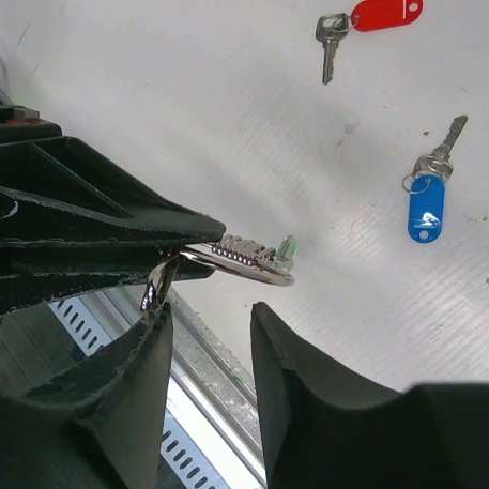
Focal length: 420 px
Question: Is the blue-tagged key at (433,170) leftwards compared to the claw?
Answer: No

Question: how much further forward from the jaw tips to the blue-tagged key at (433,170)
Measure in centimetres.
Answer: Approximately 15.6 cm

